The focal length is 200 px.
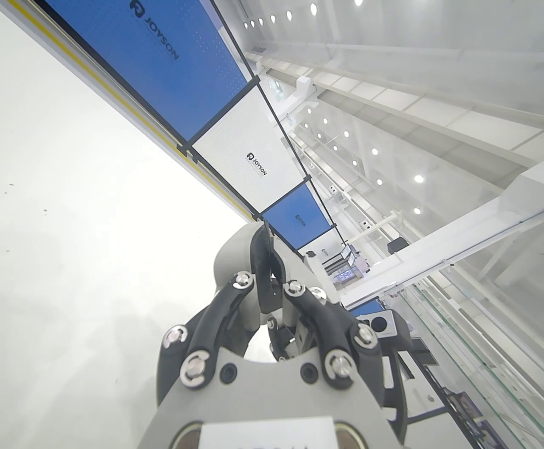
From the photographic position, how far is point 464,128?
11.184 feet

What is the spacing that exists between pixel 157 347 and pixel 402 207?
22.320ft

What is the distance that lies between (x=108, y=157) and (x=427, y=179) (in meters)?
5.923

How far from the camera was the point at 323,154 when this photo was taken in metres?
7.106

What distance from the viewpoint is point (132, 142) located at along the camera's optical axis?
341mm

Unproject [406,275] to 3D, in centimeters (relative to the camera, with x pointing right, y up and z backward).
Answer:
(260.5, -73.1, -359.3)

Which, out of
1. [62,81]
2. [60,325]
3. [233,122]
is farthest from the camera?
[233,122]

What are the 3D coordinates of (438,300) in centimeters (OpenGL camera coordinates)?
(421.7, -158.3, -469.7)

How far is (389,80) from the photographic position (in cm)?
461.8

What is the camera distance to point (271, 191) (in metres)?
2.744

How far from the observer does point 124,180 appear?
27.1 centimetres

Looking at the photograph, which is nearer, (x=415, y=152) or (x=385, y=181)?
(x=415, y=152)

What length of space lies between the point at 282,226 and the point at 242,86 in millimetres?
2041

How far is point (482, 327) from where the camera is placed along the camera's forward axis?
164.87 inches

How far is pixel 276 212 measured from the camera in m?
3.060

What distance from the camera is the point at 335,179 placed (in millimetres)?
6571

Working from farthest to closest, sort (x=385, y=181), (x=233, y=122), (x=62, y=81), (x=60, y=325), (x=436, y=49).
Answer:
1. (x=385, y=181)
2. (x=436, y=49)
3. (x=233, y=122)
4. (x=62, y=81)
5. (x=60, y=325)

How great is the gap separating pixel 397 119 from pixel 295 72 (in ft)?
14.892

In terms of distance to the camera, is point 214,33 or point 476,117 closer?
point 214,33

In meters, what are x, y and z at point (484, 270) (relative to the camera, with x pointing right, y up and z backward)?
(4.595, -0.704, -3.953)

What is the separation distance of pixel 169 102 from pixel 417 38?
4.897 m

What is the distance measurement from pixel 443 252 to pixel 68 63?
5.026 meters

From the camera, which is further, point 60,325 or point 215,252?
point 215,252
